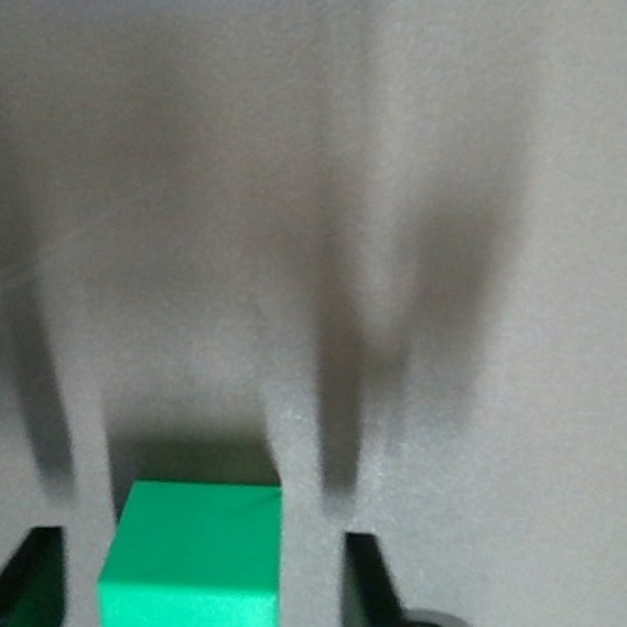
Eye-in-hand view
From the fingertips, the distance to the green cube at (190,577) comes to 3 cm.
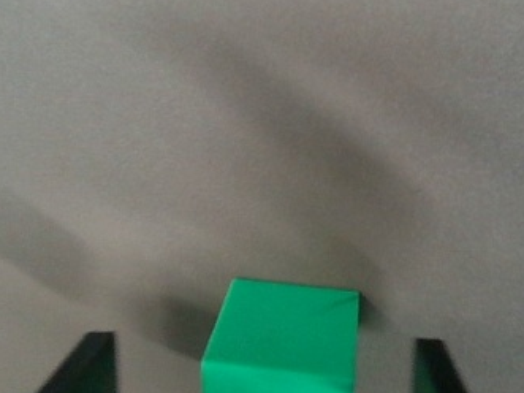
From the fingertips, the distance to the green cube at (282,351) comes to 4 cm.
